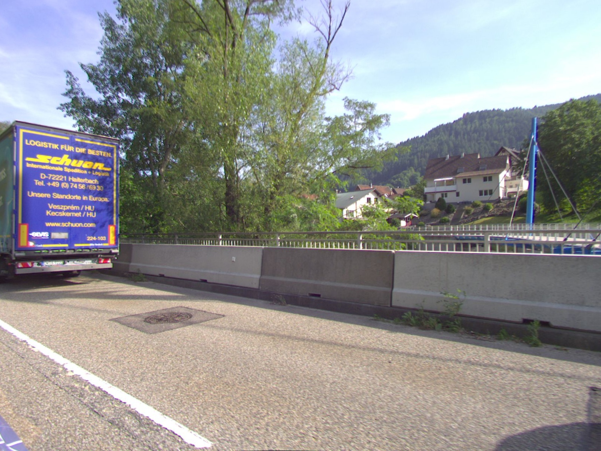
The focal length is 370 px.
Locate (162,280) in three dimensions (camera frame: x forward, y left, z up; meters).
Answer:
(10.41, 3.90, -1.51)

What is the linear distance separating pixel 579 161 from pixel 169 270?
62.9 m

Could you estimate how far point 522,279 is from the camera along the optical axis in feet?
17.1

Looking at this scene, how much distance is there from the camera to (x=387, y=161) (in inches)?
639

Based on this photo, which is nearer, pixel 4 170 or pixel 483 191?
pixel 4 170

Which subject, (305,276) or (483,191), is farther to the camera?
(483,191)

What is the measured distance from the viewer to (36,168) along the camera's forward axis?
8050mm

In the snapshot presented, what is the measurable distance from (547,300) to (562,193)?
66.0 metres

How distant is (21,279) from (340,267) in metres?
8.56

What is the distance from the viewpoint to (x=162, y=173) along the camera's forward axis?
643 inches

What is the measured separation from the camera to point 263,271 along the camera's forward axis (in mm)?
8052

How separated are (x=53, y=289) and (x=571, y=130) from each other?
226 ft

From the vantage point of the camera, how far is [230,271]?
8731 millimetres

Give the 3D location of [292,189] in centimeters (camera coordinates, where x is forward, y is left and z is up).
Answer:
(1415, 33, 130)

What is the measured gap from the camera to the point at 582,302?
4831mm

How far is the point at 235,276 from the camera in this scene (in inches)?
334

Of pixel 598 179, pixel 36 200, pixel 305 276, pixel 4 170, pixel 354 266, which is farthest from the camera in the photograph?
pixel 598 179

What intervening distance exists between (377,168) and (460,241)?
905 centimetres

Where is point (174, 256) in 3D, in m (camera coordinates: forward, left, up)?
(10.32, 3.53, -0.85)

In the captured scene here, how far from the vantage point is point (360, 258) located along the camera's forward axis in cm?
670

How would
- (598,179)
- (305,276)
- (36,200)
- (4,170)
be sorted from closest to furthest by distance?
1. (305,276)
2. (36,200)
3. (4,170)
4. (598,179)

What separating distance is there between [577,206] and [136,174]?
74.6 meters

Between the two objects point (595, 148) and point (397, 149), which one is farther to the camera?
point (595, 148)
